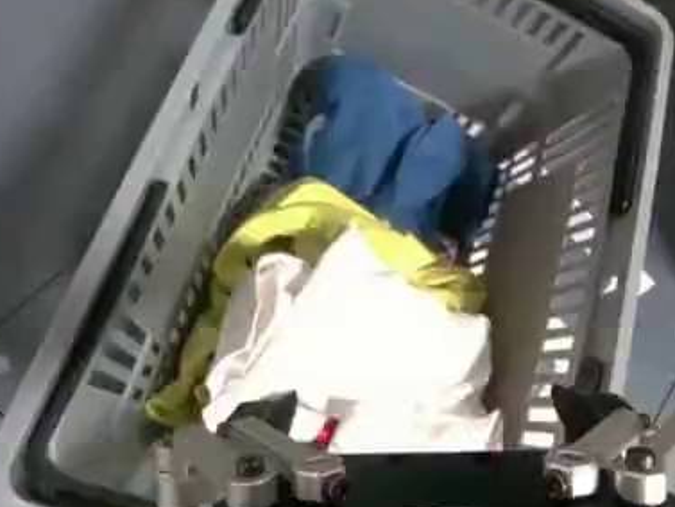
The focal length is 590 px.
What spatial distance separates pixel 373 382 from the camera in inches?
15.75

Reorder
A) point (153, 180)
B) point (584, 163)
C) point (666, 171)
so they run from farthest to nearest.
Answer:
1. point (666, 171)
2. point (584, 163)
3. point (153, 180)

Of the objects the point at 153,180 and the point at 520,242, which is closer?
the point at 153,180

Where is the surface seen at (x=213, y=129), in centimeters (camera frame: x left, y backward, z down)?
(7.9, -39.6, -8.1)

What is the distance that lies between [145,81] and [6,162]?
142mm

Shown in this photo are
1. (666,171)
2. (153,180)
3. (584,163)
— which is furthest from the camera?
(666,171)

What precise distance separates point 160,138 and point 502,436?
0.299 m

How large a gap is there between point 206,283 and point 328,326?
0.487ft

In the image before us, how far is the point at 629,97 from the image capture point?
432 millimetres

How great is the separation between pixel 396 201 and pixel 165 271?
0.673ft

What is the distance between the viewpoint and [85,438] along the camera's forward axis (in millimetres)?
333

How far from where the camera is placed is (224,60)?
0.372 metres

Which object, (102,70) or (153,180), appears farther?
(102,70)

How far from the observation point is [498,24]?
481 millimetres

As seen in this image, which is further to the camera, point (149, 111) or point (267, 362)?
point (149, 111)

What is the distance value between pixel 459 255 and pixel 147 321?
305 mm

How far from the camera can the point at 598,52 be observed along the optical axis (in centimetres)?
45.7

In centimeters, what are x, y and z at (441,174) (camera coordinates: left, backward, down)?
(-9.4, -52.4, -7.1)

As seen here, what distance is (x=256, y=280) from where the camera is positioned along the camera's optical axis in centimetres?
40.5

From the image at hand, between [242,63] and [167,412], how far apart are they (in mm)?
265

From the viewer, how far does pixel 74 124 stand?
564 mm

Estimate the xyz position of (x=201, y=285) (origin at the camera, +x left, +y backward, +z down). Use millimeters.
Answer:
(111, -504, 27)

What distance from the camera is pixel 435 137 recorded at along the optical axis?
523mm
